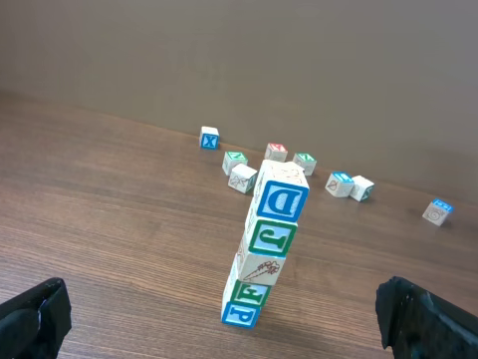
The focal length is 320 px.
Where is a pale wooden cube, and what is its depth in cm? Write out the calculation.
Location: (242, 179)
Edge pixels: (236, 190), (248, 166)
Apparent span = √((248 - 236)² + (190 - 166)²) = 27 px
True span ≈ 3.8 cm
Distance from the camera = focal length · true span / apparent span = 320 · 3.8 / 27 = 45.0 cm
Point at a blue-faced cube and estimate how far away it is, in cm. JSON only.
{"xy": [209, 136], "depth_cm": 57.0}
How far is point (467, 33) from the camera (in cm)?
50.0
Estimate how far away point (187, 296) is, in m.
0.299
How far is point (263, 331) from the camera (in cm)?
28.5
